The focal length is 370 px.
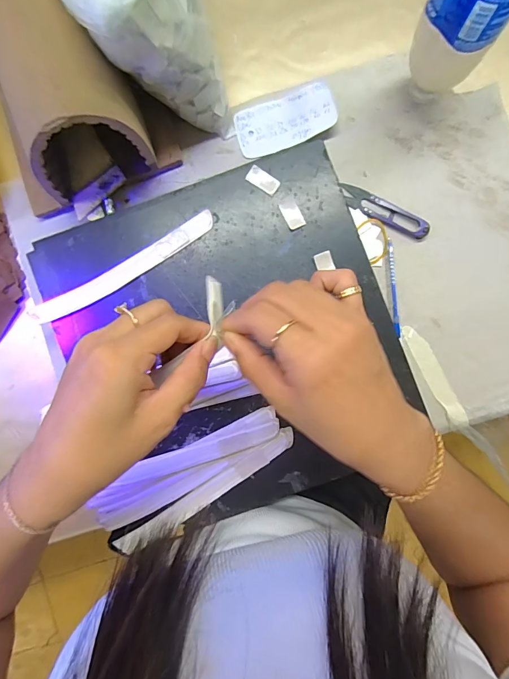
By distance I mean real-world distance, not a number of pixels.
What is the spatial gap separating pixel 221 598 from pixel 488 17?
425mm

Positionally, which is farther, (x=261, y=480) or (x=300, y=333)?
(x=261, y=480)

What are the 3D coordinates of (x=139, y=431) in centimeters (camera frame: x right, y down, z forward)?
(-6.1, 4.8, 19.4)

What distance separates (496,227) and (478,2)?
0.195 meters

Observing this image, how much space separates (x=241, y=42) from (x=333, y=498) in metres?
0.518

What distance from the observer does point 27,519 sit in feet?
0.645

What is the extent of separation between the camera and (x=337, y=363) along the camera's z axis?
0.186 m

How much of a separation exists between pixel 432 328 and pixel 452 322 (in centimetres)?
2.1

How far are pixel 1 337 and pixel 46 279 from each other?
10.2 centimetres

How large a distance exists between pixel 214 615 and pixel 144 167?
381mm

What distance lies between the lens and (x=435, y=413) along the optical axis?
15.03 inches

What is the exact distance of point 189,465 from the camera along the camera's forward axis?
1.117 ft

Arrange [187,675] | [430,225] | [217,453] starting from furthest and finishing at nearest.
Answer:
[430,225], [217,453], [187,675]

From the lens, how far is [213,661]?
0.190 meters

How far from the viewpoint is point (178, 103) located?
0.339 m

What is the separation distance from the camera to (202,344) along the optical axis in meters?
0.224

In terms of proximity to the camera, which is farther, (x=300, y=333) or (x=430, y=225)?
(x=430, y=225)

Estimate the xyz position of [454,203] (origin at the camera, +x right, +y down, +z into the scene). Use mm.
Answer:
(208, -142, 384)

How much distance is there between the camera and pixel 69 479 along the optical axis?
189mm

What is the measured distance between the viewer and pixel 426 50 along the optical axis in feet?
1.071

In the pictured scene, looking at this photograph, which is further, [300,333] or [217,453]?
[217,453]

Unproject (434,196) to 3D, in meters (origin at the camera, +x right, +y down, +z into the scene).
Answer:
(0.188, -0.150, 0.385)

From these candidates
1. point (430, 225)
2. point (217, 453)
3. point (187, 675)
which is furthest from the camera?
point (430, 225)
